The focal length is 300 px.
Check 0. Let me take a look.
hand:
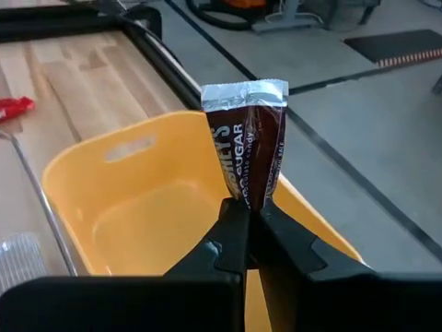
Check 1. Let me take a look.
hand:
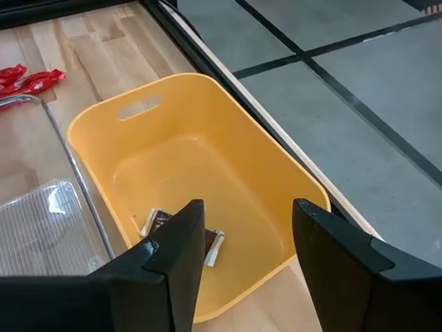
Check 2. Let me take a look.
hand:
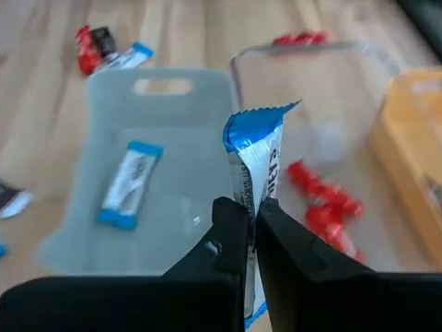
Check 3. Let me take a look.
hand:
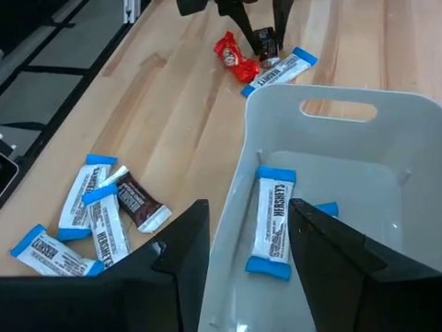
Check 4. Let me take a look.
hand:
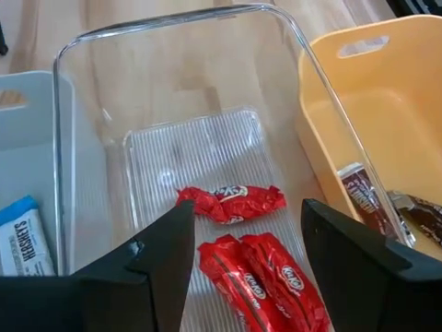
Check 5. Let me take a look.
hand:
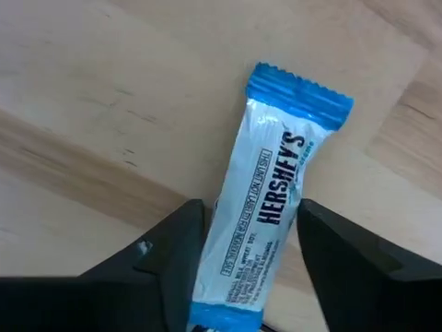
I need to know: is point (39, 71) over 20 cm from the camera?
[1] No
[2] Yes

[1]

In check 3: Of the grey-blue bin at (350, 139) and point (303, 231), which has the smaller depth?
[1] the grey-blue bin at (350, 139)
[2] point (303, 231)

[2]

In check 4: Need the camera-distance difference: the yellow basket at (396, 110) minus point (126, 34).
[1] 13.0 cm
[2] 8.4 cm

[2]

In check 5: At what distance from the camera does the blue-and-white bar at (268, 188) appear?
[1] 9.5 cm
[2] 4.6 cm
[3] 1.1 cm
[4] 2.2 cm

[1]

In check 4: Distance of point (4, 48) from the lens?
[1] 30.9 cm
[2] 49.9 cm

[1]

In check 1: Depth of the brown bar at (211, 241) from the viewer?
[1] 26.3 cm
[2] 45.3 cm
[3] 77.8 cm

[1]

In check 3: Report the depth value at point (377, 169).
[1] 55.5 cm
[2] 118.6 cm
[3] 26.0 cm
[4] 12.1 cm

[3]

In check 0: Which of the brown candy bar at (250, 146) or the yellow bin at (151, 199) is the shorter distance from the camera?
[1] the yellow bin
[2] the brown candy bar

[2]

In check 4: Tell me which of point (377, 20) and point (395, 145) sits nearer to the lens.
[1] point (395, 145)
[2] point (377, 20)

[1]

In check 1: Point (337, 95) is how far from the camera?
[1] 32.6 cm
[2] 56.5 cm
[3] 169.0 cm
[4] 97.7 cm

[3]

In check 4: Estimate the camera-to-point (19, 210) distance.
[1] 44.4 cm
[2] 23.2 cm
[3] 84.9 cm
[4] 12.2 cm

[2]

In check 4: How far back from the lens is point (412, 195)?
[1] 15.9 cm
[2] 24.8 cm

[2]

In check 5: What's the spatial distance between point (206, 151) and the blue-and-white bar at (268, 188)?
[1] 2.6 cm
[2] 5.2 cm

[1]

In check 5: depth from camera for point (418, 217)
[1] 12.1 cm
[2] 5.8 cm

[1]

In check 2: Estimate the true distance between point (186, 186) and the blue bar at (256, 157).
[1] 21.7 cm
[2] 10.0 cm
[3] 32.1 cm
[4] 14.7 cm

[1]

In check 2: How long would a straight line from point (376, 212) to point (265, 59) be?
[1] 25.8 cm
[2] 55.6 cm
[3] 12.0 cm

[1]

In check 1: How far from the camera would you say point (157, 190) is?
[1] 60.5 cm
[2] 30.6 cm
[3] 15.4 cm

[2]

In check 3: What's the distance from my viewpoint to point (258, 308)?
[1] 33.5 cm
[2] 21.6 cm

[2]

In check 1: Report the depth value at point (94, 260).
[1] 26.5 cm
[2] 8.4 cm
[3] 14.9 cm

[1]

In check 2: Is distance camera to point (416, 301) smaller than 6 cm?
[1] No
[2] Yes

[2]

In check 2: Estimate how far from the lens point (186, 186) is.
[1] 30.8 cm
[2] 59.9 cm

[1]

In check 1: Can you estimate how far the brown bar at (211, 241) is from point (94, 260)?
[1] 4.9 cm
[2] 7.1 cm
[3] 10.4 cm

[3]

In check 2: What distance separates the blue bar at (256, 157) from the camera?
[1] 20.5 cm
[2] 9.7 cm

[2]

